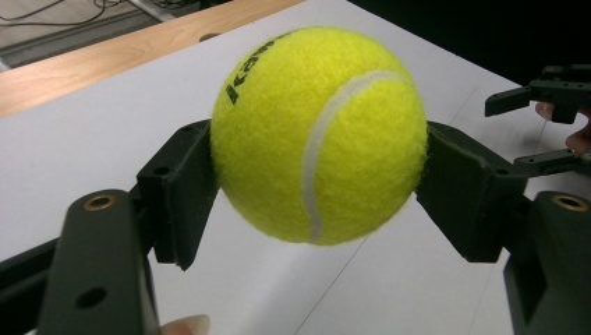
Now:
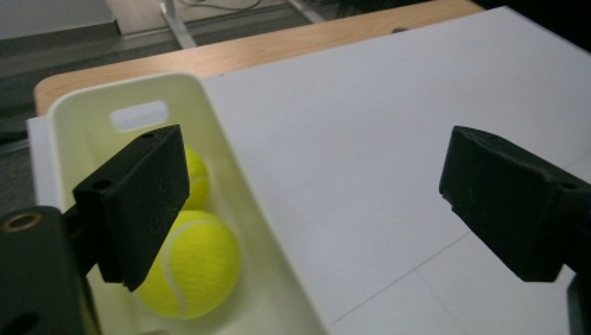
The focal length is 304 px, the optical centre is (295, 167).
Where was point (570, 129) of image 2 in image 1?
hidden
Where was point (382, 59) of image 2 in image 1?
[170, 86]
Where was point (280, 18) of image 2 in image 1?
[133, 28]
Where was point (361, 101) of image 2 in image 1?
[126, 163]
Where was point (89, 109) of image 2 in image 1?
out of view
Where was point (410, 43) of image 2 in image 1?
[213, 55]
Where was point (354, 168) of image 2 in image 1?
hidden
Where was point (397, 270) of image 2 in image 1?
out of view
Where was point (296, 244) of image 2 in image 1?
out of view
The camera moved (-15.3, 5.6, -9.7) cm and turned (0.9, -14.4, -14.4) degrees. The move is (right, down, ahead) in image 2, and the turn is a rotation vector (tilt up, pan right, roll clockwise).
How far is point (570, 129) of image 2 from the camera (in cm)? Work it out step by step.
Match in image 1: hidden, so can't triangulate
Depth by eye ≈ 39.1 cm
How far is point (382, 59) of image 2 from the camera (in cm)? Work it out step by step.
Match in image 1: (170, 86)
Lens distortion: small
With the camera's turn undone = (170, 86) rotated by (-0.9, 14.4, 14.4) degrees = (274, 78)
Parallax in x = 274 − 382 = -108 px
Pixels from centre = 274 − 295 = -21 px
Depth = (focal length × move right − pixels from centre × move ahead) ÷ parallax = (304 × (-15.3) − (-21) × (-9.7)) ÷ (-108) = (-4651.2 − 203.7) ÷ (-108) = -4854.9 ÷ (-108) = 45.0 cm
